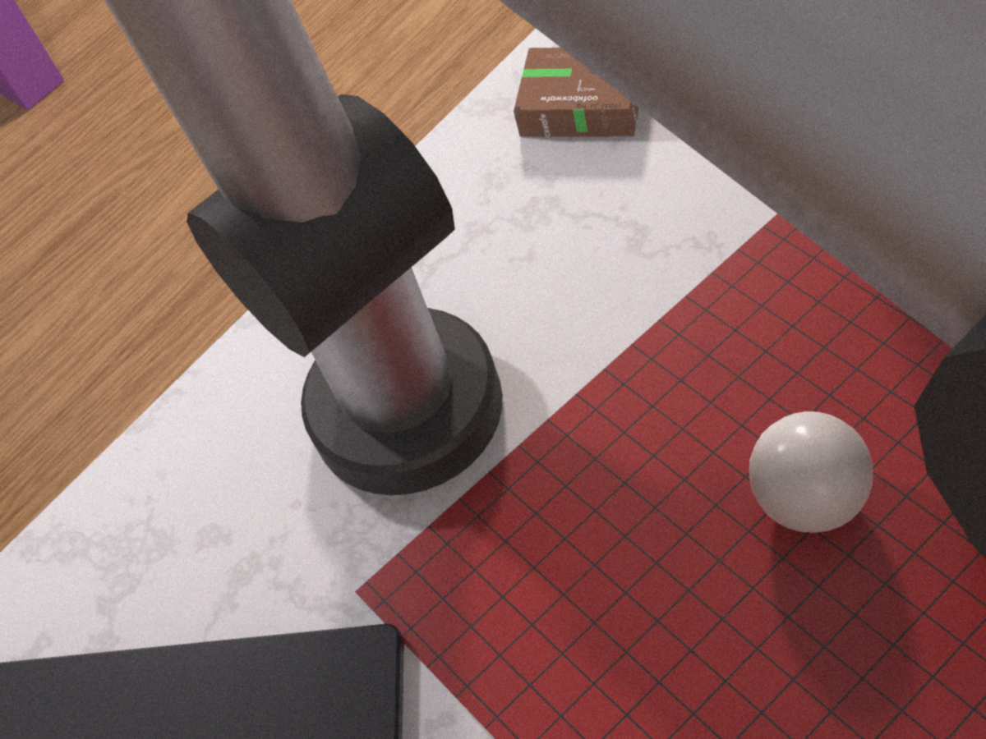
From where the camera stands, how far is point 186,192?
7.138 feet

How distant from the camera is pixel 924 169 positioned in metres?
0.24

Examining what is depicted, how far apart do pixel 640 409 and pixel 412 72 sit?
1545 mm

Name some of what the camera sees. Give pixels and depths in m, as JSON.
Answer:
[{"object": "box", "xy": [569, 99], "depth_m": 0.937}]

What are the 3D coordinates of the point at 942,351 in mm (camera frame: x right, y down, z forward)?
(278, -11, 790)

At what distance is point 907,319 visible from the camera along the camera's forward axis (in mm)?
808

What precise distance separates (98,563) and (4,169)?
65.98 inches

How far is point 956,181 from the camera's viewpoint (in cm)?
23.5

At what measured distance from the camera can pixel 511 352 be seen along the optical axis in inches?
33.61

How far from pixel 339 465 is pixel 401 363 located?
0.300 ft

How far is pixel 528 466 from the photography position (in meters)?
0.80

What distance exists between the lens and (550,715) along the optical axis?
708 mm

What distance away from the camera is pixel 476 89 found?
100.4cm

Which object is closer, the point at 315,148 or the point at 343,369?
the point at 315,148

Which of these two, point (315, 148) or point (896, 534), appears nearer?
point (315, 148)

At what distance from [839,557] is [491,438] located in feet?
0.74

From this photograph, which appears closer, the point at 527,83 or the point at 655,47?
the point at 655,47

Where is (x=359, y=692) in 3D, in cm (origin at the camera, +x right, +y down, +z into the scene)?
(-7.6, 18.3, 72.5)
